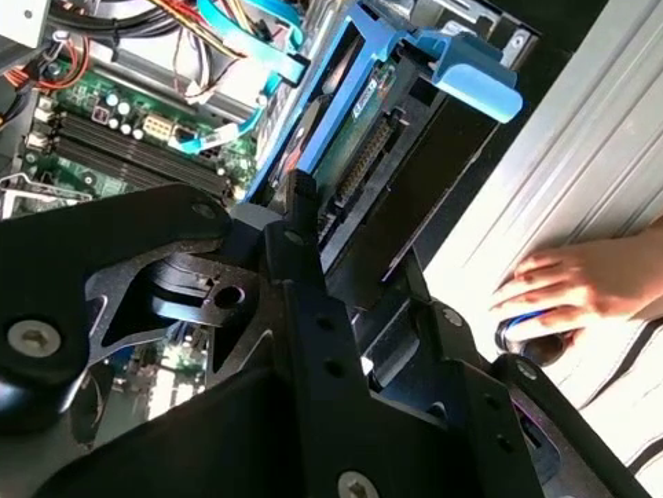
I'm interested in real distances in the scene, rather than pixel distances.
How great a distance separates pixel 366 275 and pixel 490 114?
51mm

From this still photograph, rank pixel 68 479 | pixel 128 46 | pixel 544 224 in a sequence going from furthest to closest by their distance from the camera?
1. pixel 544 224
2. pixel 128 46
3. pixel 68 479

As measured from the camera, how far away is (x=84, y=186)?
16.60 inches

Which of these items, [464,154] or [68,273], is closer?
[68,273]

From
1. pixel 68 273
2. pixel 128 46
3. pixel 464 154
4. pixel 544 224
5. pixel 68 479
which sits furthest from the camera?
pixel 544 224

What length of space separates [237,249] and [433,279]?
428 mm

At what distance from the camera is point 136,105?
39.4cm

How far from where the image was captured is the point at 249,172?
0.43 metres

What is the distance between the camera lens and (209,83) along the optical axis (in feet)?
1.28

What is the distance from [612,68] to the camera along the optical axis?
439 millimetres

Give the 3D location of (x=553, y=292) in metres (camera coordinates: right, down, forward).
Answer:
(0.198, 0.039, 0.490)

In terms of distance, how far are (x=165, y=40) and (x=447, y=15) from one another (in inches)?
8.73

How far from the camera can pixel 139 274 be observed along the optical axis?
100mm

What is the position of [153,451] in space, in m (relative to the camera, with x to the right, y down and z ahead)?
(-0.021, 0.024, 0.064)

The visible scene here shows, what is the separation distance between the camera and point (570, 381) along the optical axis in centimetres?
60.4

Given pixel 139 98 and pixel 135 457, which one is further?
pixel 139 98

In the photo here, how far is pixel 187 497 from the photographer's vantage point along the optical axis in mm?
61

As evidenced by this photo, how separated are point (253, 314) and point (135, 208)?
3.3 cm

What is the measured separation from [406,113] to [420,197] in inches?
0.81

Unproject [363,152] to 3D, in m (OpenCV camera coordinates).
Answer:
(0.008, -0.025, 0.142)

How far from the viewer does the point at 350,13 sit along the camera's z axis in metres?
0.18

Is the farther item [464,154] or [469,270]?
[469,270]

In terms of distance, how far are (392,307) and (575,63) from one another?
37.7 cm
